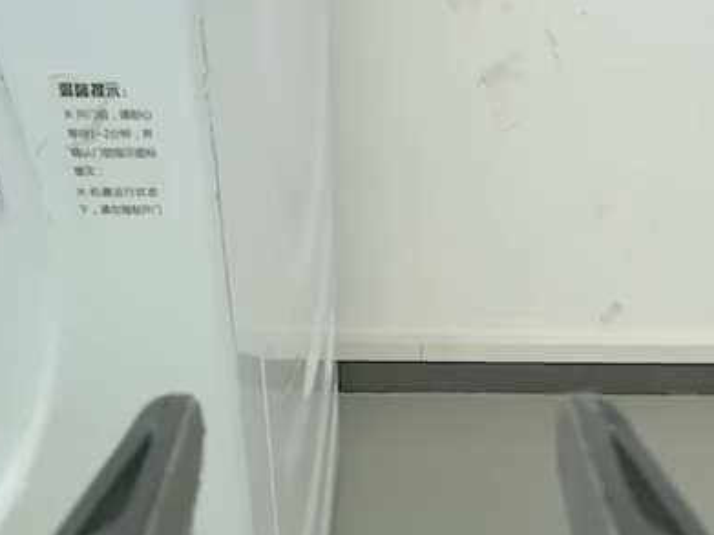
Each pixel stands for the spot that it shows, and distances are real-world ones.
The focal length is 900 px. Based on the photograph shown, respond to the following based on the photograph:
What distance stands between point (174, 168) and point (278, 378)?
171mm

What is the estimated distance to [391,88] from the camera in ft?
2.959

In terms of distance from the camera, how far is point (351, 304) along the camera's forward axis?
101.1 cm

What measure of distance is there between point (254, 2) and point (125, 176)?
4.62 inches

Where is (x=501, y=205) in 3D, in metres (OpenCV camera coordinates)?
(0.149, -0.064, 0.945)

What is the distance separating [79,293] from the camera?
1.097 ft

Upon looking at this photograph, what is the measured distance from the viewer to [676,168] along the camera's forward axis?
0.912 metres

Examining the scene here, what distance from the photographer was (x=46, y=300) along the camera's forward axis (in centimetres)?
34.3

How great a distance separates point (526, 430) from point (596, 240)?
219 millimetres

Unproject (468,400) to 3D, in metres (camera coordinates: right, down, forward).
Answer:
(0.129, 0.155, 1.041)

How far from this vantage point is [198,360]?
34.4cm

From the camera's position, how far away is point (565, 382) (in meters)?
1.022

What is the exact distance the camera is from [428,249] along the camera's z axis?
973mm

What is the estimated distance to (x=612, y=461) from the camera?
0.316 ft

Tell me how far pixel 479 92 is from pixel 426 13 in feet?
0.294

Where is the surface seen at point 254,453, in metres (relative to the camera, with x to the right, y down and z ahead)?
(-0.045, 0.080, 0.384)

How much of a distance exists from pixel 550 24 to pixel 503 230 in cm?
21.0

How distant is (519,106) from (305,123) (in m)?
0.347
